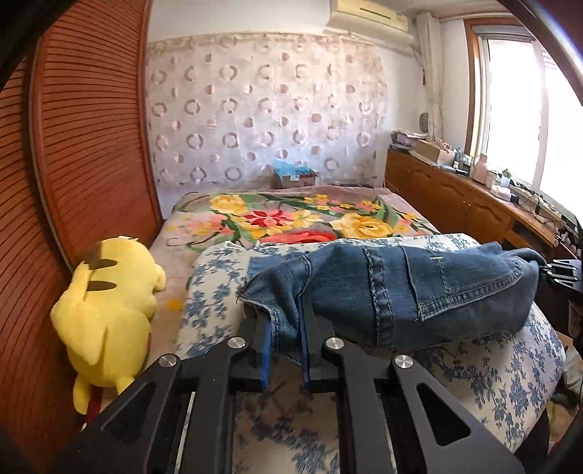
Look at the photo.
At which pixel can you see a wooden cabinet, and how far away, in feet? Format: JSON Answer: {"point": [466, 204], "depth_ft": 4.1}
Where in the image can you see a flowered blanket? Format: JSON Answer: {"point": [291, 218]}
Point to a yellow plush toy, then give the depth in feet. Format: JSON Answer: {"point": [109, 306], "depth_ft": 1.2}
